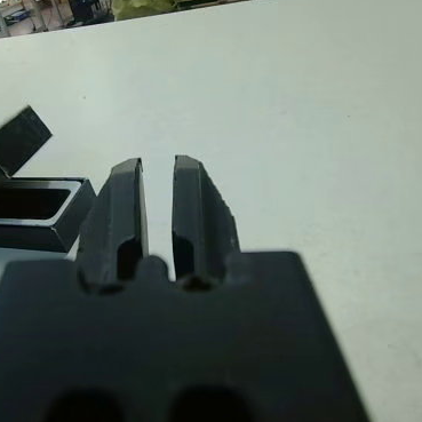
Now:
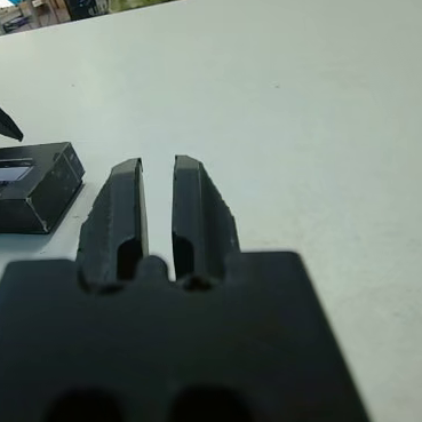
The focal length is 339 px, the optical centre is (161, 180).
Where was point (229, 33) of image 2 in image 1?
[235, 49]
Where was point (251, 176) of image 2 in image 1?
[257, 202]
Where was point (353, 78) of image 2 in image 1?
[356, 105]
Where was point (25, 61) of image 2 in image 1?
[33, 65]
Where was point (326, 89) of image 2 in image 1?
[330, 115]
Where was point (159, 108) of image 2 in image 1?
[168, 125]
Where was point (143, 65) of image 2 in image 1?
[151, 78]
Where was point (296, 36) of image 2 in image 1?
[301, 55]
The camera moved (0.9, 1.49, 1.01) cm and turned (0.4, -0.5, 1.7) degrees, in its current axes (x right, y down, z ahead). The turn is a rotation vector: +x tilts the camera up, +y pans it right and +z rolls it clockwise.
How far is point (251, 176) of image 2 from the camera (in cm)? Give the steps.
Match in image 1: (257, 202)
Lens distortion: small
With the camera's turn undone = (257, 202) rotated by (-0.4, 0.5, -1.7) degrees = (261, 202)
Shift in y = 202 - 176 = 26 px
Pixels from centre = 202 - 180 = 22 px
Depth = (focal length * move down - pixels from centre * move ahead) / shift = (339 * 1.49 - 22 * 1.01) / 26 = (505.11 - 22.22) / 26 = 482.89 / 26 = 18.6 cm
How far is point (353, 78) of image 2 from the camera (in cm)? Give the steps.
Match in image 1: (356, 105)
Lens distortion: small
With the camera's turn undone = (356, 105) rotated by (-0.4, 0.5, -1.7) degrees = (357, 101)
Shift in y = 101 - 78 = 23 px
Pixels from centre = 101 - 180 = -79 px
Depth = (focal length * move down - pixels from centre * move ahead) / shift = (339 * 1.49 - (-79) * 1.01) / 23 = (505.11 - (-79.79)) / 23 = 584.9 / 23 = 25.4 cm
